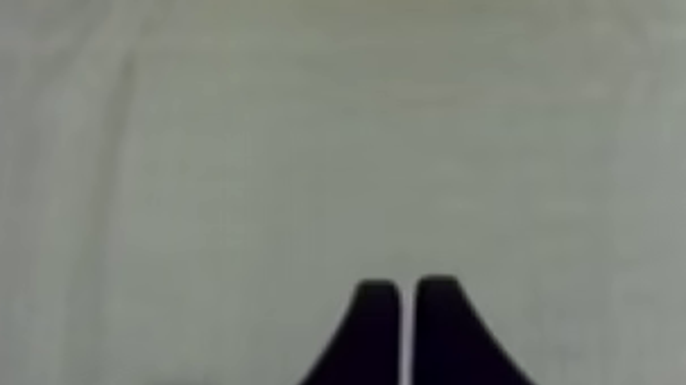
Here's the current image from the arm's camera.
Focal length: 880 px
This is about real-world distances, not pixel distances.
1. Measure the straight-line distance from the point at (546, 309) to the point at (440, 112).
~7.7 cm
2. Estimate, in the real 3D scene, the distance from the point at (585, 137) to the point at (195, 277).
~14.1 cm
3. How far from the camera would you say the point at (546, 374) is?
~26.2 cm
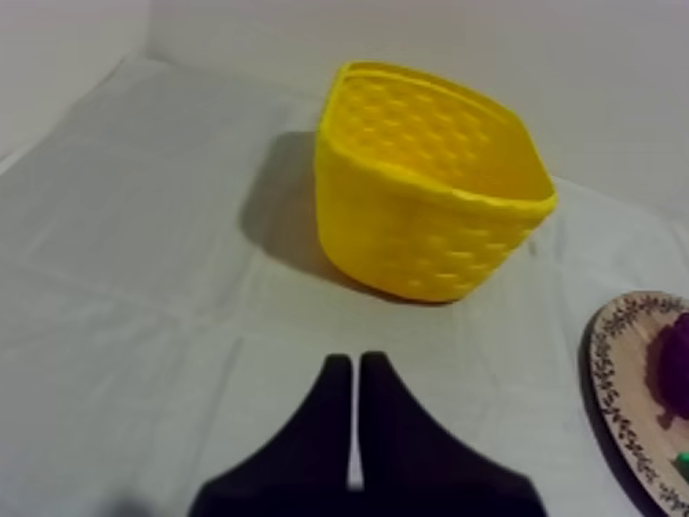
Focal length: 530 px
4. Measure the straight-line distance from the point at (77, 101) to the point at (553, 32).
~58.0 cm
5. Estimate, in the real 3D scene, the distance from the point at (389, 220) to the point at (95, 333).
~21.5 cm
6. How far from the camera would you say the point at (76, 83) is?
~52.8 cm
